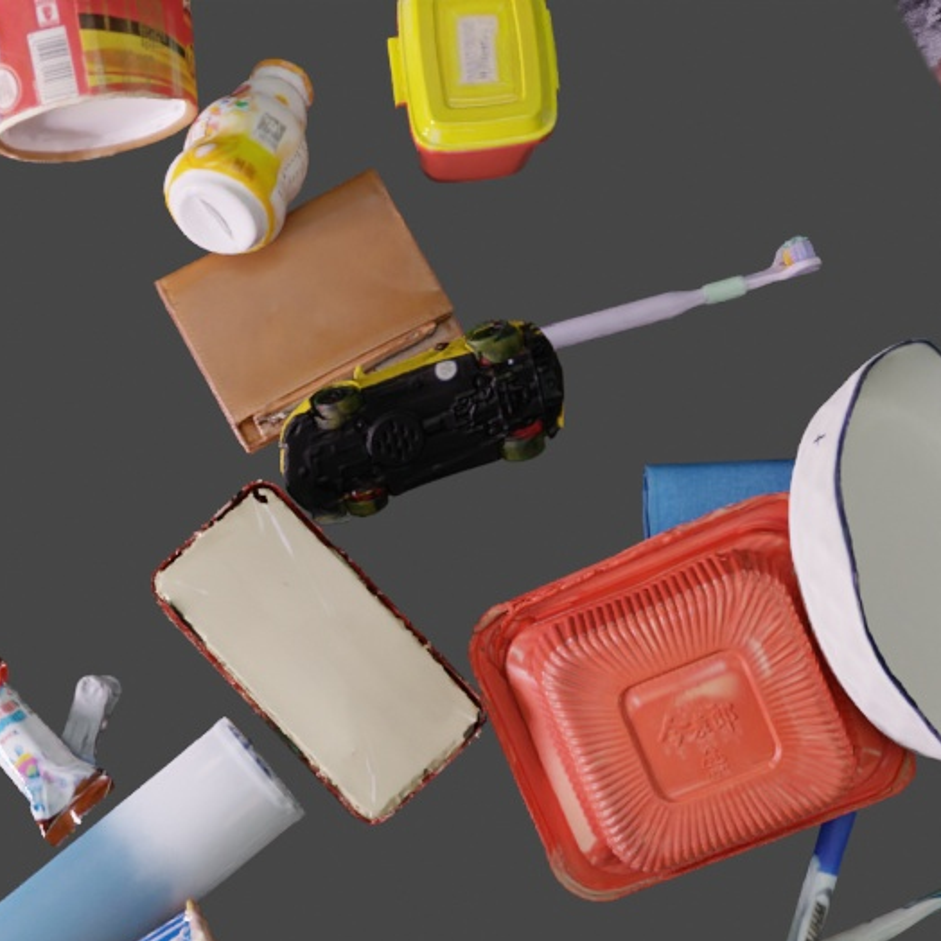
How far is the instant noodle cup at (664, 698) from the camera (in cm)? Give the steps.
Edge pixels: (556, 878), (892, 740)
True span ≈ 17.4 cm
Apparent span = √((892 − 556)² + (878 − 740)²) = 363 px
Focal length ≈ 1650 px
Depth = focal length × true span ÷ apparent span = 1650 × 17.4 ÷ 363 = 79.1 cm
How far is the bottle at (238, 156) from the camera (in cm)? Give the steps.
Edge pixels: (292, 62), (197, 246)
True span ≈ 10.6 cm
Apparent span = √((292 − 197)² + (246 − 62)²) = 207 px
Depth = focal length × true span ÷ apparent span = 1650 × 10.6 ÷ 207 = 84.5 cm
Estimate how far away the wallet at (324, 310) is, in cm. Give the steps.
Edge pixels: (200, 374), (424, 253)
True span ≈ 13.2 cm
Apparent span = √((424 − 200)² + (374 − 253)²) = 255 px
Depth = focal length × true span ÷ apparent span = 1650 × 13.2 ÷ 255 = 85.4 cm
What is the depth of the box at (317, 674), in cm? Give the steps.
Edge pixels: (198, 528), (434, 778)
True span ≈ 17.0 cm
Apparent span = √((434 − 198)² + (778 − 528)²) = 344 px
Depth = focal length × true span ÷ apparent span = 1650 × 17.0 ÷ 344 = 81.5 cm
